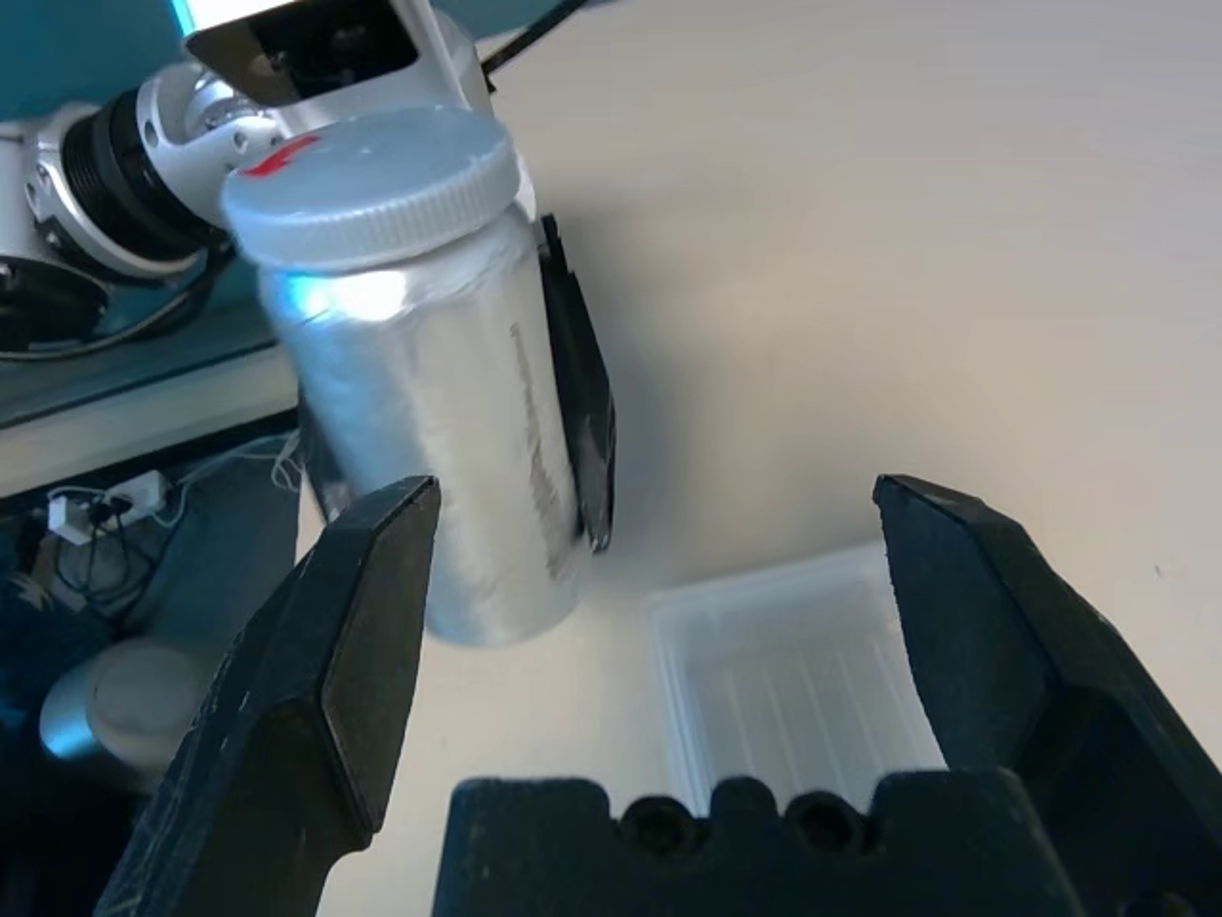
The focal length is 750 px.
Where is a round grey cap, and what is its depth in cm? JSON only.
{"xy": [367, 191], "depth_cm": 13.1}
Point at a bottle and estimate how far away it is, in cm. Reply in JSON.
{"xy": [384, 230], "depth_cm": 13.0}
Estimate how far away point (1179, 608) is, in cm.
24.2
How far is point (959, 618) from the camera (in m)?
0.096
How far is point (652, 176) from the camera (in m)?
0.467
